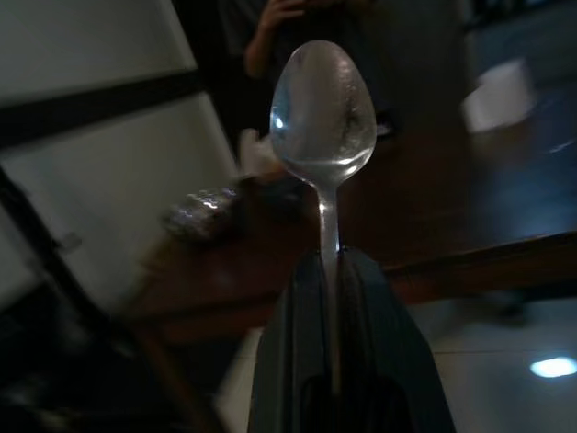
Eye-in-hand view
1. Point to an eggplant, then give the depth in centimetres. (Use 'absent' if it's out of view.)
absent
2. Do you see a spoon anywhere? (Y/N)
Y
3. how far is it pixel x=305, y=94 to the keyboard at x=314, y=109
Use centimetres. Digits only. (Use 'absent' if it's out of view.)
absent
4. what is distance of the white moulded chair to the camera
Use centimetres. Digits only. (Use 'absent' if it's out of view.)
absent
